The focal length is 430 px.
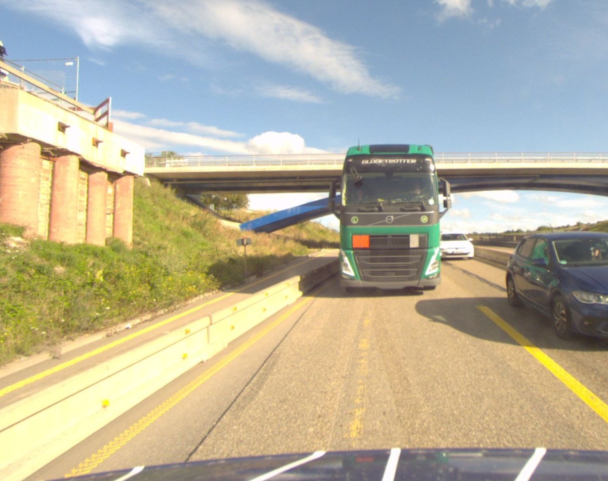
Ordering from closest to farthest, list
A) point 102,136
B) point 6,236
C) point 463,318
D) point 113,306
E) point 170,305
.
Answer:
point 463,318 < point 113,306 < point 170,305 < point 6,236 < point 102,136

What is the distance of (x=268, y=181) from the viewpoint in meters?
43.2

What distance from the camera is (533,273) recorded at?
6.35m

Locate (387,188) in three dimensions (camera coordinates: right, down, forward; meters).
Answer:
(2.31, -1.40, 11.24)

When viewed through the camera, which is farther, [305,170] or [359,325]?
[305,170]

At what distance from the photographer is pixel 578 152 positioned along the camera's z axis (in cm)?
3513

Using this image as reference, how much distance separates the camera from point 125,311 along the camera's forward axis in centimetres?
899

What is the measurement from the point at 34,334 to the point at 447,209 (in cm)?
823

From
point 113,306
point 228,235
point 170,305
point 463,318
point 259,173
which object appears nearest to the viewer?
point 463,318

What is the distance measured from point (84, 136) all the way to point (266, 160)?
2595cm

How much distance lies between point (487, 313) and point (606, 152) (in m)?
37.7

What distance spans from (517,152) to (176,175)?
31994mm

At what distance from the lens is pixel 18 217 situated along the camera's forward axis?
45.9 ft

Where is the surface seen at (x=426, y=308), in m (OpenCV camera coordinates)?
(2.70, 1.47, 8.92)

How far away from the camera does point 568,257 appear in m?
7.18

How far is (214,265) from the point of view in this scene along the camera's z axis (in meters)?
14.7

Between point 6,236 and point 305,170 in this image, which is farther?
point 305,170

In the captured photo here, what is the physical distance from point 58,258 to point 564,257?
1313cm

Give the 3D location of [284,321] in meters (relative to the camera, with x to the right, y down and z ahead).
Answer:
(-0.26, 1.55, 8.56)

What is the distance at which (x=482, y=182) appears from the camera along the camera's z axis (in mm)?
39331

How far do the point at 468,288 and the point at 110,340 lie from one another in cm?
832

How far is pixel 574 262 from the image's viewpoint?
712 centimetres
